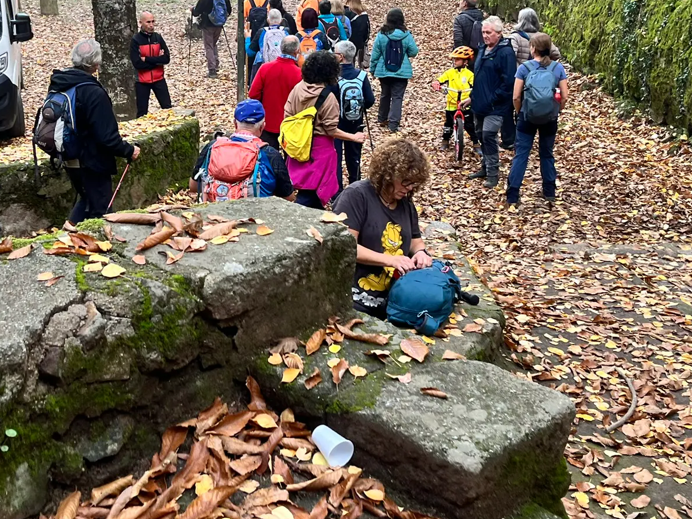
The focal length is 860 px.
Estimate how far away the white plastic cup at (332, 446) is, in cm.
370.9
